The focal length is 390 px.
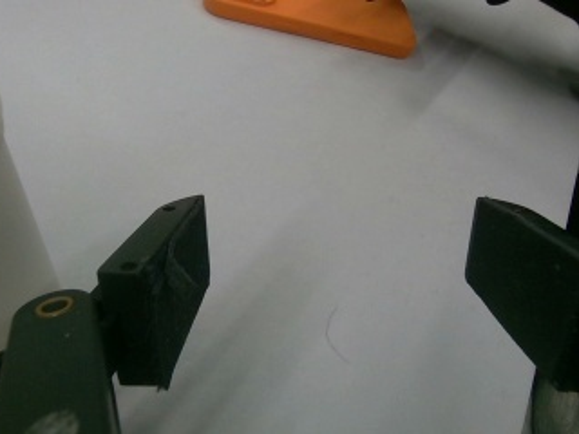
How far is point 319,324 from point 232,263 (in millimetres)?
43

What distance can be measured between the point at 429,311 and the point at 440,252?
0.112 feet

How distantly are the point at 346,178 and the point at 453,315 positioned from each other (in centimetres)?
8.4

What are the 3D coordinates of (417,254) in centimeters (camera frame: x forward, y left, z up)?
(18.7, -6.1, -1.8)

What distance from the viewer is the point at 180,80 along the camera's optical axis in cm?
21.7

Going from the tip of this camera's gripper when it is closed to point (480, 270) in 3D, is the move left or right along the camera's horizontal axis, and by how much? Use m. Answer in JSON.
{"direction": "right", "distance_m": 0.036}

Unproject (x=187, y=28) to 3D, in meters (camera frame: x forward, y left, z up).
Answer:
(0.246, 0.064, 0.118)

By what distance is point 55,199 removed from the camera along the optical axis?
0.523 ft

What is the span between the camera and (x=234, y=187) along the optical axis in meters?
0.184

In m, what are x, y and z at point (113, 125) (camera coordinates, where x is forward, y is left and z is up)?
(0.188, 0.084, 0.043)

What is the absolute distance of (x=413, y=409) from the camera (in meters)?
0.146

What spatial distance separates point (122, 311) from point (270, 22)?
243 millimetres

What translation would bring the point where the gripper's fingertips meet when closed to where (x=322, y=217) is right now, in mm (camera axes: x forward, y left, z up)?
(75, -3, 2)

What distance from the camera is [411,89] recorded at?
0.266 metres

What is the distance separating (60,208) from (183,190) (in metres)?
0.049

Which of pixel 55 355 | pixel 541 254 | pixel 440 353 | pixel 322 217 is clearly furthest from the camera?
pixel 322 217

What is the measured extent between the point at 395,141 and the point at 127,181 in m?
0.148

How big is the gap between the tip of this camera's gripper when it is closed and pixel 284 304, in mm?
58

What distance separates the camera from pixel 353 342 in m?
0.155

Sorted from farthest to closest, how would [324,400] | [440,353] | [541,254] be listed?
[440,353], [324,400], [541,254]

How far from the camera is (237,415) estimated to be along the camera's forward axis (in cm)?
13.1

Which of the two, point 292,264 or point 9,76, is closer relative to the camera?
point 292,264

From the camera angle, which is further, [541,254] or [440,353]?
[440,353]

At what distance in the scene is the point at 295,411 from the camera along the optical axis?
0.136m

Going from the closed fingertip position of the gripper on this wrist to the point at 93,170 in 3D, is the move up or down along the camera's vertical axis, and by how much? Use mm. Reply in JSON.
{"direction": "up", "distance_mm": 22}

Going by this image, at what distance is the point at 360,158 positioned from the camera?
21.5 cm

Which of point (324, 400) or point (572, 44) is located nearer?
point (324, 400)
